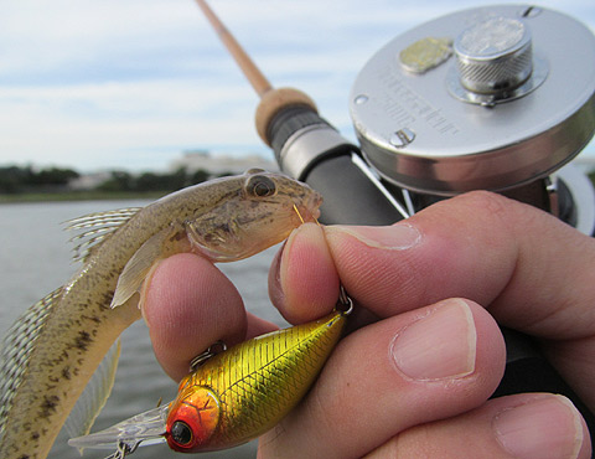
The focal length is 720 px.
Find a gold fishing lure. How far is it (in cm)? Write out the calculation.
Pixel: (232, 393)
Opposite edges: (73, 445), (348, 311)
Size in pixels = √((348 - 73)² + (445 - 311)²) = 306 px
Actual size ≈ 5.2 cm
Depth = focal length × actual size / size in pixels = 720 × 5.2 / 306 = 12.2 cm
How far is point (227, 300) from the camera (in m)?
0.136
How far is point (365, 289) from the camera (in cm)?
13.2
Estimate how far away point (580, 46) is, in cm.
14.7
